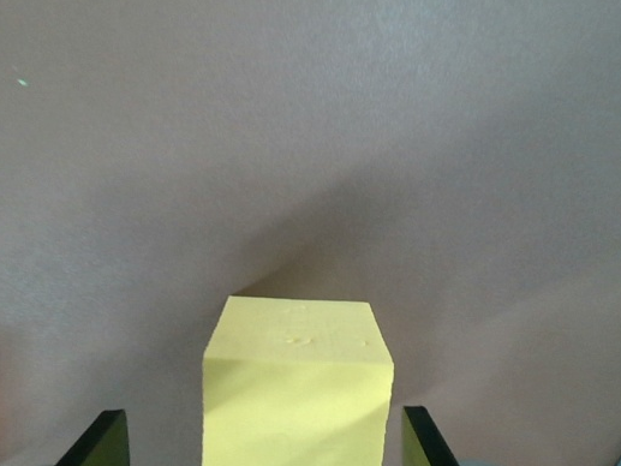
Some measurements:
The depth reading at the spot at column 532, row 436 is 22.0 cm.
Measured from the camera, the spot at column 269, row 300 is 20.1 cm away.
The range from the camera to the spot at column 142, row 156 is 19.1 cm.
